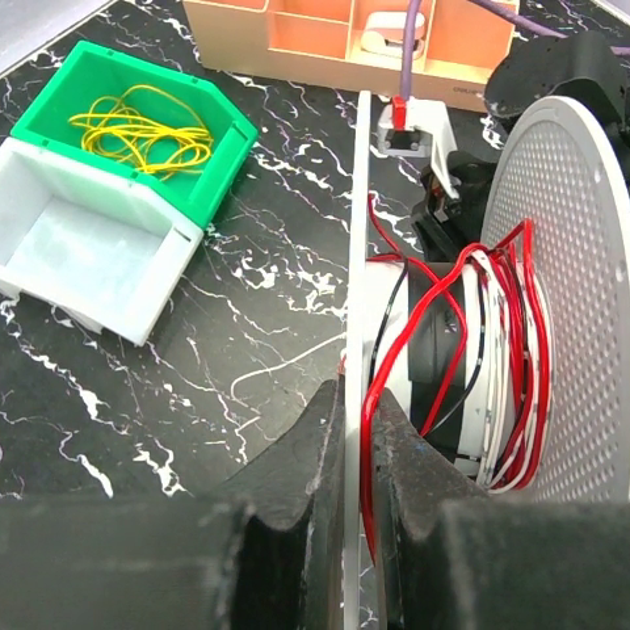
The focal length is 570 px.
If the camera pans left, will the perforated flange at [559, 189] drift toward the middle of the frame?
no

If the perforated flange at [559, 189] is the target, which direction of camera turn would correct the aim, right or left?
right

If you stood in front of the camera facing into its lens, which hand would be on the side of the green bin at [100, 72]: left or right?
right

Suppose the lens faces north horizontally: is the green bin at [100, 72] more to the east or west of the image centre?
west

